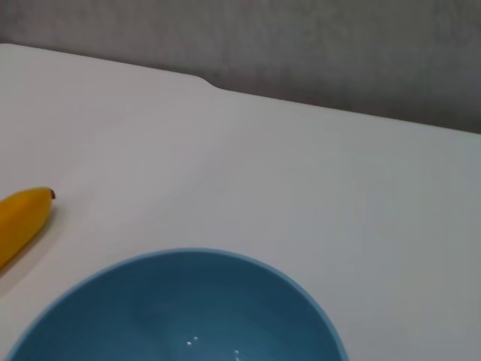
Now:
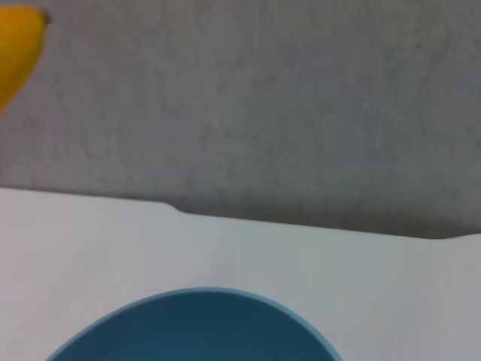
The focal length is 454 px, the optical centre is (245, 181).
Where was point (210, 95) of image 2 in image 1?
out of view
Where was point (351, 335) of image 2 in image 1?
[391, 224]
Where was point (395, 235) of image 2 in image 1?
[444, 128]
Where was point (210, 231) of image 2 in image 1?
[246, 109]
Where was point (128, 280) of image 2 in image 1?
[162, 151]
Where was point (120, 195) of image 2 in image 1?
[149, 63]
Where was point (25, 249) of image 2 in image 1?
[54, 110]
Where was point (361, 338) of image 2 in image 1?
[402, 227]
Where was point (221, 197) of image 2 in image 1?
[257, 74]
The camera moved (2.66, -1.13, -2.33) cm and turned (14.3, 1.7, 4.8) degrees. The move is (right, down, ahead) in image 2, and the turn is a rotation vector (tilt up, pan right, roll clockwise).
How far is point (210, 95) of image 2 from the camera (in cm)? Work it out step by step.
Same point in image 1: out of view, so can't triangulate
Depth by eye ≈ 57.5 cm
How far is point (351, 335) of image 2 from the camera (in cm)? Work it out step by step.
Same point in image 1: (391, 224)
Lens distortion: small
With the camera's turn undone = (391, 224) rotated by (-14.3, -1.7, -4.8) degrees = (392, 330)
Disparity in x = 392 - 351 = 41 px
Pixels from centre = 392 - 245 = 147 px
Depth = (focal length * move right - pixels from centre * move ahead) / disparity = (454 * 2.66 - 147 * (-2.33)) / 41 = (1207.64 - (-342.51)) / 41 = 1550.15 / 41 = 37.8 cm
